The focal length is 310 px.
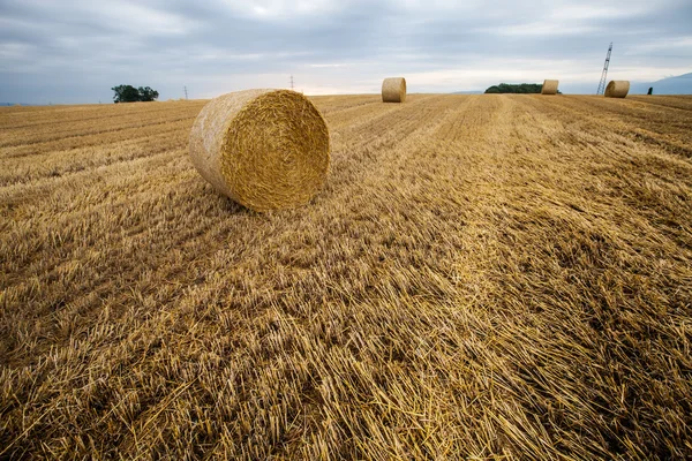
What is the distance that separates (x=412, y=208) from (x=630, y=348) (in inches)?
109

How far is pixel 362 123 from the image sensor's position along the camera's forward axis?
12625mm

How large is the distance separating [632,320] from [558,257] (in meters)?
0.94

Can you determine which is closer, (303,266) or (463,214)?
(303,266)

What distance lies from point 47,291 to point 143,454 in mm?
2054

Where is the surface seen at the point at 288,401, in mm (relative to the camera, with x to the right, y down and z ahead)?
(-311, 933, 1693)

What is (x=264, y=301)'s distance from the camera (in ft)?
8.34

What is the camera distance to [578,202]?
4027mm

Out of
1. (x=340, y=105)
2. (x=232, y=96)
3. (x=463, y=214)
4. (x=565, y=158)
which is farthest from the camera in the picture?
(x=340, y=105)

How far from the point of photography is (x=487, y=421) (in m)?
1.54

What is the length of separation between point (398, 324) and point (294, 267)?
1.25 metres

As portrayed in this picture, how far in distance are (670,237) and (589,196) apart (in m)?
1.32

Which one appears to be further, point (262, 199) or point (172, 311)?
point (262, 199)

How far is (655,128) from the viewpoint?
9.53 m

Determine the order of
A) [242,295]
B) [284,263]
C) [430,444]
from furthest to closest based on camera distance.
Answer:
1. [284,263]
2. [242,295]
3. [430,444]

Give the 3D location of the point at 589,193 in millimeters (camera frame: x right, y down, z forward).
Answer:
(3434, -528, 4375)

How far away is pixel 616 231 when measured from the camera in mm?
3178

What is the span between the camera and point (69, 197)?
4.72m

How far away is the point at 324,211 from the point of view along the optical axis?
4.39 meters

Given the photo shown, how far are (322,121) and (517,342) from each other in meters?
4.29

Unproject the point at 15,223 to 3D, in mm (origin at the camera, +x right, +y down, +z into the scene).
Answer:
(-4062, -92, 3820)

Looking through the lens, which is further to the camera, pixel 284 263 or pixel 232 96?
pixel 232 96

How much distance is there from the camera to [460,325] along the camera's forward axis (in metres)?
2.18
